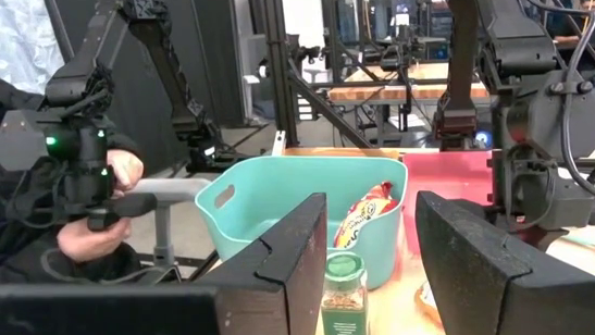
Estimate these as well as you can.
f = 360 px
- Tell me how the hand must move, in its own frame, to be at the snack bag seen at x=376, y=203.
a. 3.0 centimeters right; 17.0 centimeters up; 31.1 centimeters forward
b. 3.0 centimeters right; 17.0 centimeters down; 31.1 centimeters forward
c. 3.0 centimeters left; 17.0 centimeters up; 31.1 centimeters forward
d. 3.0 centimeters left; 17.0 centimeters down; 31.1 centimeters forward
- b. 3.0 centimeters right; 17.0 centimeters down; 31.1 centimeters forward
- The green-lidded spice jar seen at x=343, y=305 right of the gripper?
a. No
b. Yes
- a. No
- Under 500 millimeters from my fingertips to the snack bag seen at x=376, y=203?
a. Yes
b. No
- a. Yes
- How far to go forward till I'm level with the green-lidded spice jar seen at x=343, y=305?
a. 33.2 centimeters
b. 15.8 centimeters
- b. 15.8 centimeters
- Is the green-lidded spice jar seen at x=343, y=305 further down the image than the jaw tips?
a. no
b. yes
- b. yes
